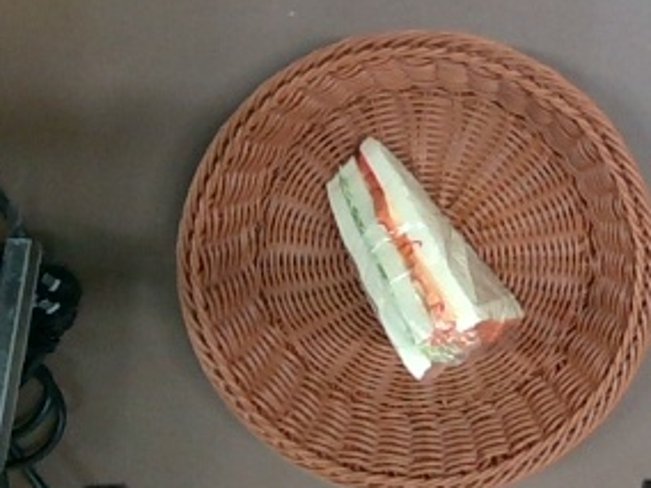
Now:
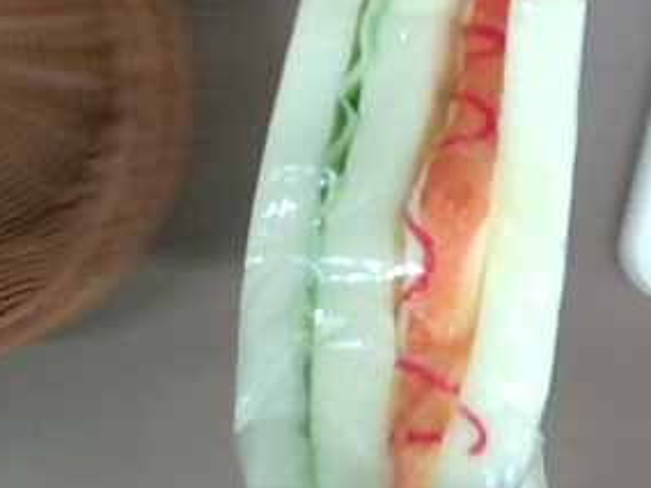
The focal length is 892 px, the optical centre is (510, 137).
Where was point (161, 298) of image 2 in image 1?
[600, 442]
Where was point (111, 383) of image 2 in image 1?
out of view
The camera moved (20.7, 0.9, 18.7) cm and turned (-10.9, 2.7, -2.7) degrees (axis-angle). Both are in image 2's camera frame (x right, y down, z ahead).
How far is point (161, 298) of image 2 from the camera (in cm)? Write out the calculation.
Same point in image 1: (600, 442)
Lens distortion: small
Without the rotation = (600, 442) rotated by (10.9, -2.7, 2.7) degrees = (545, 264)
Shift in x = 545 - 161 = 384 px
Pixels from centre = 545 - 510 = 35 px
Depth = (focal length × move right - pixels from centre × move ahead) / shift = (892 × 20.7 - 35 × 18.7) / 384 = (18464.4 - 654.5) / 384 = 17809.9 / 384 = 46.4 cm
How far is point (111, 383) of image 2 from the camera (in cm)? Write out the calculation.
Same point in image 1: out of view, so can't triangulate
Estimated depth ≈ 47.6 cm
